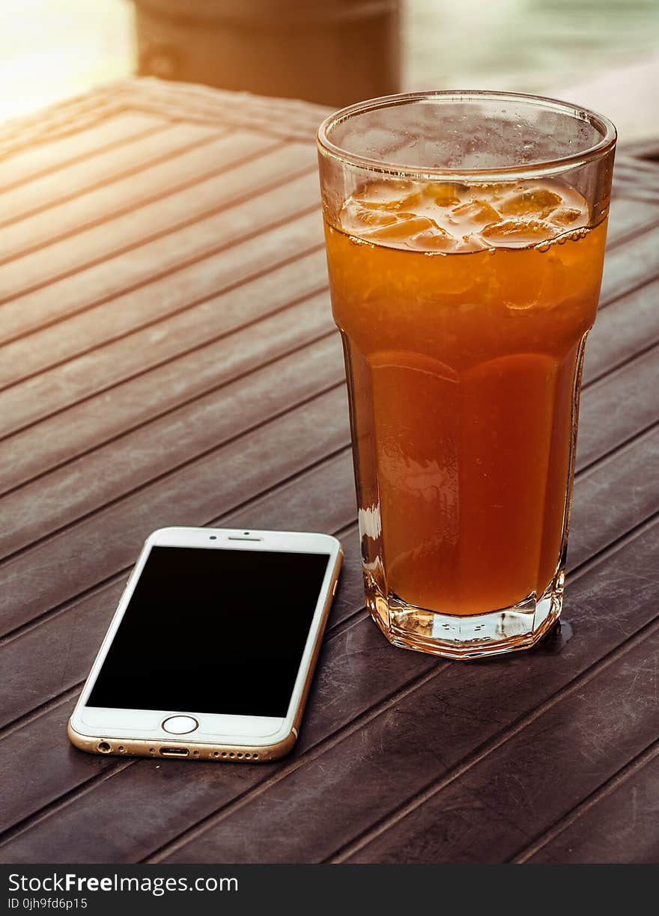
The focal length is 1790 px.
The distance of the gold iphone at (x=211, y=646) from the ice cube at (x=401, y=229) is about 14.7 centimetres.
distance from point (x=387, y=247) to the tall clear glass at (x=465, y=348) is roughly 3.8 centimetres
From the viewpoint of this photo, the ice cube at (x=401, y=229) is 52.7 centimetres away.
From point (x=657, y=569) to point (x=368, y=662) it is 10.8 centimetres.
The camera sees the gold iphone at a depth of 57.0 centimetres.
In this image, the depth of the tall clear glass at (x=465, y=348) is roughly 53.3 centimetres.
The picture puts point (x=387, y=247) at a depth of 52.5 centimetres.
